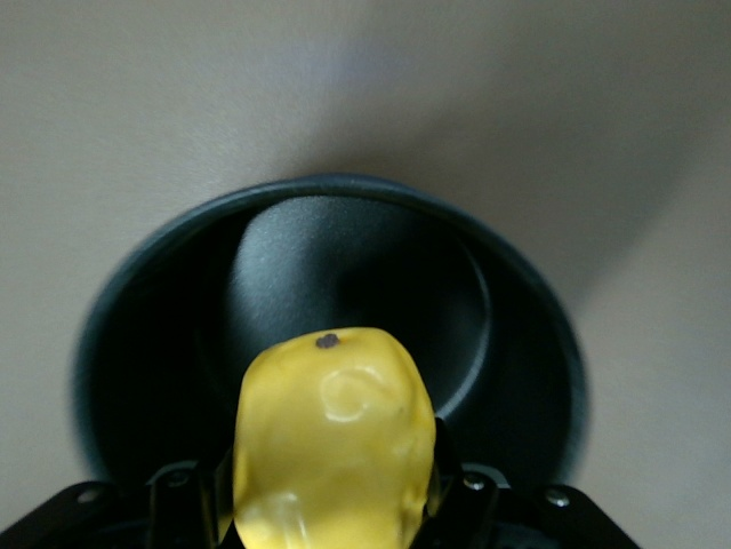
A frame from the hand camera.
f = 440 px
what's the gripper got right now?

It's holding a yellow, rounded, shiny object with a small dark spot near the top.

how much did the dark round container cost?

Can't tell its price from a photo.

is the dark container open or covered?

It's open, with no lid on it.

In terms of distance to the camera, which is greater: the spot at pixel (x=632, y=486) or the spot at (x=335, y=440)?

The spot at pixel (x=632, y=486).

